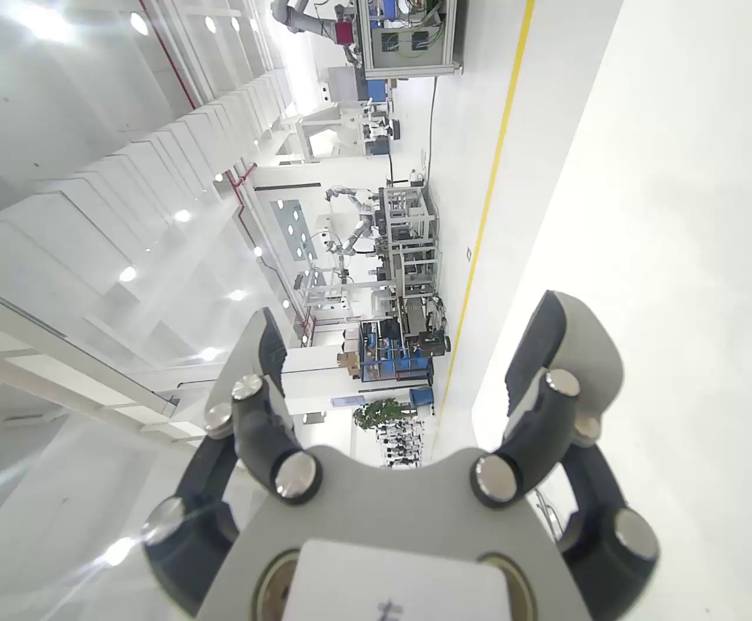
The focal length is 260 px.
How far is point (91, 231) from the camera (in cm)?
315.0
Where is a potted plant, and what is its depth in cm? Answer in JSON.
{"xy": [376, 412], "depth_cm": 588.5}
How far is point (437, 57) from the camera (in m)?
2.46
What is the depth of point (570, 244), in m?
0.32
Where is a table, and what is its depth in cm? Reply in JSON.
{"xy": [675, 234], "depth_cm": 19.9}
